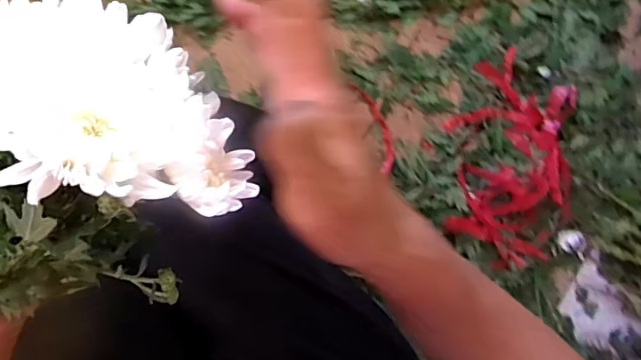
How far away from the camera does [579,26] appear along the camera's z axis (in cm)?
81.6

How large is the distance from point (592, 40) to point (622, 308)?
436 millimetres

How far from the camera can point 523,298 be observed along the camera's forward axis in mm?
875

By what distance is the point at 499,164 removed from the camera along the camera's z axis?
80.4 cm

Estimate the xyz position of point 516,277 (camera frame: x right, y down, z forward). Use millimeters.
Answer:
(312, 155, 843)

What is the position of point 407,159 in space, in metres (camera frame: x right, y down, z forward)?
(0.135, -0.033, 0.802)

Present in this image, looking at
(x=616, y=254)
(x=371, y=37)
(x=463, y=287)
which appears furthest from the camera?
(x=616, y=254)

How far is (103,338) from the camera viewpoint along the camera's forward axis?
0.39 meters

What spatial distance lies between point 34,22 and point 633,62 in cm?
92.8

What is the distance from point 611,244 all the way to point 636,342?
0.18m

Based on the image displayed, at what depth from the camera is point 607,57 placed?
827 mm

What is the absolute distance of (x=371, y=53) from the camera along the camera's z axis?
0.77m

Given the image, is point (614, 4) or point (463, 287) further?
point (614, 4)

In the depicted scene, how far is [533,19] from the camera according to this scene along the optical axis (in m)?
0.81

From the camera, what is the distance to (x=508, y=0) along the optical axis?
80.6 centimetres

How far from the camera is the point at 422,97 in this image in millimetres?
794

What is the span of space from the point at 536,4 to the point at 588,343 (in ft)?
1.84

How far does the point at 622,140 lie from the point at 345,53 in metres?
0.47

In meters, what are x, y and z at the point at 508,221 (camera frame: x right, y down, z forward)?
(0.291, 0.064, 0.815)

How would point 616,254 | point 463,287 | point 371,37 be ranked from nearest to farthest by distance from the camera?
point 463,287 → point 371,37 → point 616,254

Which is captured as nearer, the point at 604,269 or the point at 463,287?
the point at 463,287

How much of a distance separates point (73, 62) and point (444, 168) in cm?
66.5
